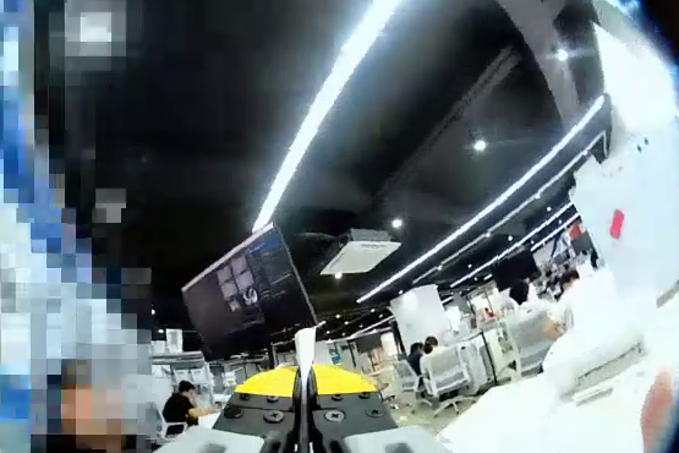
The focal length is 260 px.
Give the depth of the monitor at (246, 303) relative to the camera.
The monitor at (246, 303) sits about 864 millimetres away.
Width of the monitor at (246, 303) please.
The monitor at (246, 303): about 360 millimetres.
